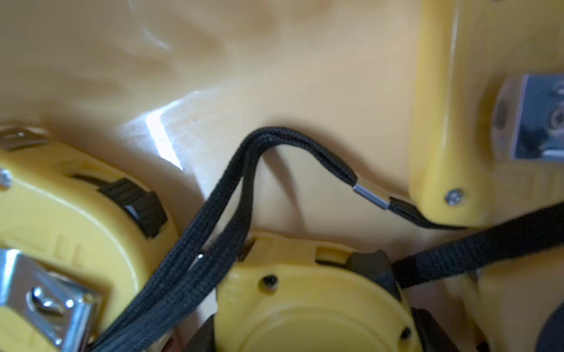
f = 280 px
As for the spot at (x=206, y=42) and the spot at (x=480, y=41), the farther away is the spot at (x=206, y=42).
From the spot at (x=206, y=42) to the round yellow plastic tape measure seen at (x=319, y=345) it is 8.2 centimetres.
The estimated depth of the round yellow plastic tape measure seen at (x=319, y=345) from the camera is 6.8 centimetres.
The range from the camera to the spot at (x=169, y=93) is 9.0 centimetres.
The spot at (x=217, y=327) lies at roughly 7.7 centimetres from the camera.
